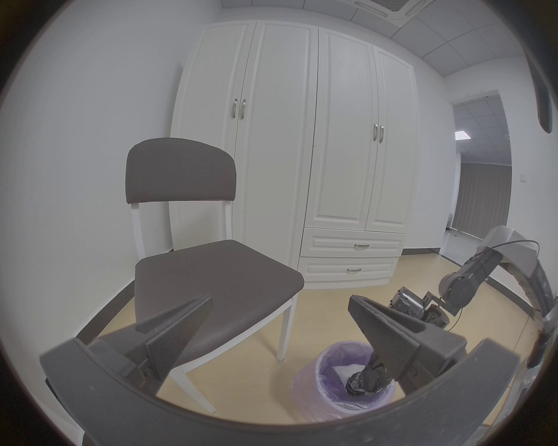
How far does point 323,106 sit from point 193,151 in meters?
0.696

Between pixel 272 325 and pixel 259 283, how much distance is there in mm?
499

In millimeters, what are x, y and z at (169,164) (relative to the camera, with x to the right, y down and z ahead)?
(-332, -181, 381)

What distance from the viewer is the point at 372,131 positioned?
0.706 metres

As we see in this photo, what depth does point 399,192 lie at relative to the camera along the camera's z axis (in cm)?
81.0

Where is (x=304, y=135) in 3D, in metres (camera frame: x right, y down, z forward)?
(0.137, -0.457, 0.708)

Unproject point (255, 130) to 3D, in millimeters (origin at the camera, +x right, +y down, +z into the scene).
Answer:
(-117, -478, 689)

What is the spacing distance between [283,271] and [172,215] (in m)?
0.757

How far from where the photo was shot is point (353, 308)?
8.3 centimetres

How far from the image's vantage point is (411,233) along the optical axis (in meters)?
1.505

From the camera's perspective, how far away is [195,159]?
0.440 metres

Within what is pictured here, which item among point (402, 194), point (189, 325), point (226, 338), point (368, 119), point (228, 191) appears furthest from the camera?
point (402, 194)

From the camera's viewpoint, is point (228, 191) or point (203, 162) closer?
point (203, 162)

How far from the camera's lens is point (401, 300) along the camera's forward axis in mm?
213

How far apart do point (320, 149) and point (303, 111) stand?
226 millimetres

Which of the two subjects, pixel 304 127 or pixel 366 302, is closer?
pixel 366 302

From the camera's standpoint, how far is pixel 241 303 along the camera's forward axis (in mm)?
274

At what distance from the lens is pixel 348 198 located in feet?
2.658

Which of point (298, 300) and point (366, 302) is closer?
point (366, 302)

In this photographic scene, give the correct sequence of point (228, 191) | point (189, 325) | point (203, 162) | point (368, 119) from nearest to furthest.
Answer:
point (189, 325), point (203, 162), point (228, 191), point (368, 119)

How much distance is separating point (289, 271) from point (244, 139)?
2.188ft

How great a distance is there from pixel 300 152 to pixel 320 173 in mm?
155

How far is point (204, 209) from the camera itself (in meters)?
0.778
